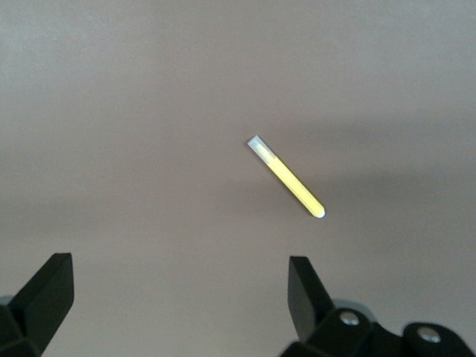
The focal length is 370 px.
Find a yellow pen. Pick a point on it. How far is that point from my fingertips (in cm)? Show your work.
Where the fingertips would meet: at (184, 264), depth ≈ 16.4 cm
Yellow pen: at (286, 178), depth ≈ 45.2 cm
Forward = object depth - fingertip depth = 45.2 - 16.4 = 28.8 cm
Right of the fingertips ≈ 10.7 cm
Down from the fingertips ≈ -0.1 cm
Distance = √(forward² + right² + down²) = √(28.8² + 10.7² + (-0.1)²) = 30.7 cm
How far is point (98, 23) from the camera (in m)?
0.429
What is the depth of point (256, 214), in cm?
46.9
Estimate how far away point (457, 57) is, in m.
0.438
